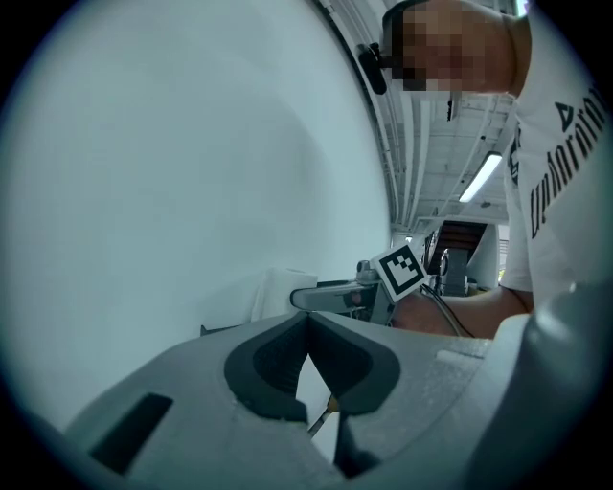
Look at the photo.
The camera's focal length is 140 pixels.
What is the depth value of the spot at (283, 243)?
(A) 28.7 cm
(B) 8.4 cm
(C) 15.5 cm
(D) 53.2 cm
A
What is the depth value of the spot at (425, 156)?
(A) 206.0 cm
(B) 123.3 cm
B
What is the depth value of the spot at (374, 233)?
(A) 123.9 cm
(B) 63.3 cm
A
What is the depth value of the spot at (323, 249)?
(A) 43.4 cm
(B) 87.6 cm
A
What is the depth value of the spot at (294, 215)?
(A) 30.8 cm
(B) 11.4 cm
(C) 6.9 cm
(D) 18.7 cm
A
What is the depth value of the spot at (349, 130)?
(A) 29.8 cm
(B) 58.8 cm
B
